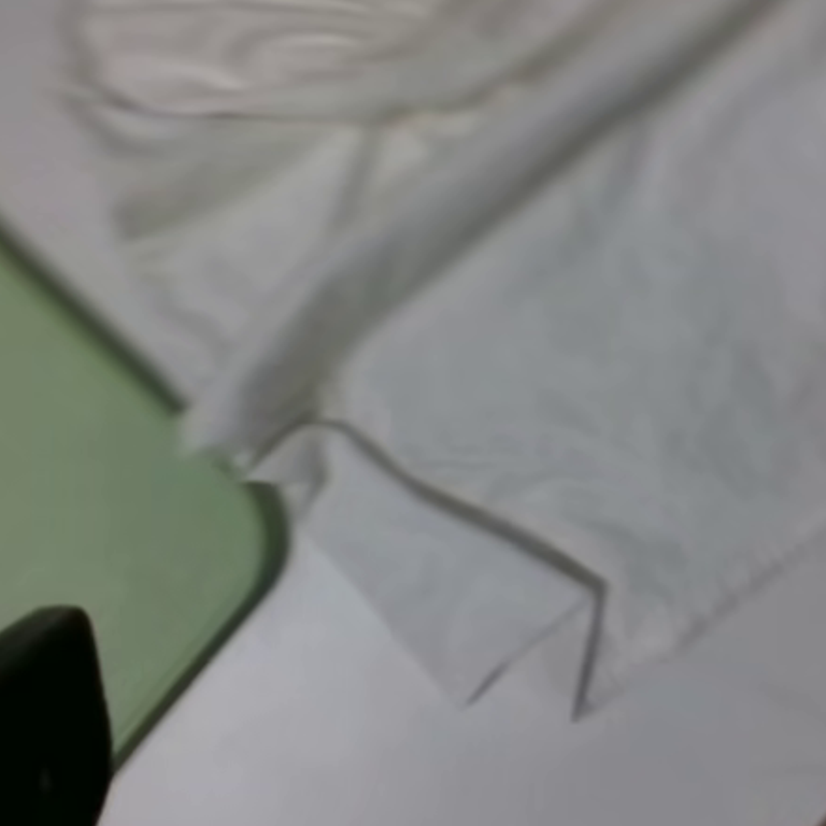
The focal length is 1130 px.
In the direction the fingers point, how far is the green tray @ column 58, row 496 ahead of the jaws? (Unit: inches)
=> 11.7 inches.
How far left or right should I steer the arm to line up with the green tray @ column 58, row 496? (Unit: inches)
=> Left: 7.2 inches.
